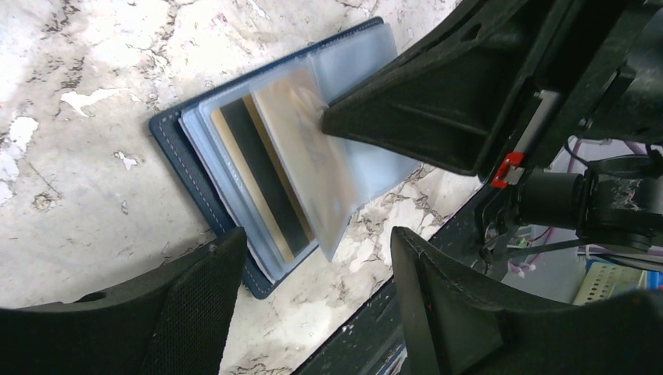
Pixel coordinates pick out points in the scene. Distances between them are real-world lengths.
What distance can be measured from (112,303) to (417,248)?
0.09 m

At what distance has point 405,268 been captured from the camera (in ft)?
0.39

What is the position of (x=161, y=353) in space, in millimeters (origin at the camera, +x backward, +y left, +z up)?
(-74, 38, -36)

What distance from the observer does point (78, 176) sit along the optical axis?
0.12 m

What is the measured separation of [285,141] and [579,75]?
4.82 inches

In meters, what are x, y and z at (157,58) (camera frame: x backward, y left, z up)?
(-0.139, 0.073, 0.055)

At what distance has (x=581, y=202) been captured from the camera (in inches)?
13.29

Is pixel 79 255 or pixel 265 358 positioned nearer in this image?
pixel 79 255

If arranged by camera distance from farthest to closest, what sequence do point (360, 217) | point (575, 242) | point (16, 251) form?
point (575, 242)
point (360, 217)
point (16, 251)

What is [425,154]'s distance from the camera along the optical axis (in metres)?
0.17

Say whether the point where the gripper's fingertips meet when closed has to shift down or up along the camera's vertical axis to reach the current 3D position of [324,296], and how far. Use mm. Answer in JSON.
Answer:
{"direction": "down", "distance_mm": 48}

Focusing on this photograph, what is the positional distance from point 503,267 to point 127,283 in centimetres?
40.7

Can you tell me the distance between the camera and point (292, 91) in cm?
17.1

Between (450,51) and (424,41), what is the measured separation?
26 millimetres

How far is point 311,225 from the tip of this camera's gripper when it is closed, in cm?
2.4

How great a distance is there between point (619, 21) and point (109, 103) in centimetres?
18.2

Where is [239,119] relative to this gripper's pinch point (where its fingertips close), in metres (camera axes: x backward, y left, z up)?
(-0.003, 0.036, 0.051)

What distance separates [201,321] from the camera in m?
0.10

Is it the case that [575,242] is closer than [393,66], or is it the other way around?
[393,66]

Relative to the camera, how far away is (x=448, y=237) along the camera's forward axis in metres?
0.32

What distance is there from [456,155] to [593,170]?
0.26 meters

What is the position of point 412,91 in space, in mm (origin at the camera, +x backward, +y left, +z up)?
(-158, -36, 47)

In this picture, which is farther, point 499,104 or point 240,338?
point 240,338

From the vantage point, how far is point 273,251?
6.58 inches

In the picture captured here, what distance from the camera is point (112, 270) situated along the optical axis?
135 mm

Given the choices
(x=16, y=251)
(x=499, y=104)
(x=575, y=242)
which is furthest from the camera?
(x=575, y=242)

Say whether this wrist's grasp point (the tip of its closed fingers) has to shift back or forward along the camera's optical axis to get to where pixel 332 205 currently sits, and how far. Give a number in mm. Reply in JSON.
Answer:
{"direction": "forward", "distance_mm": 40}
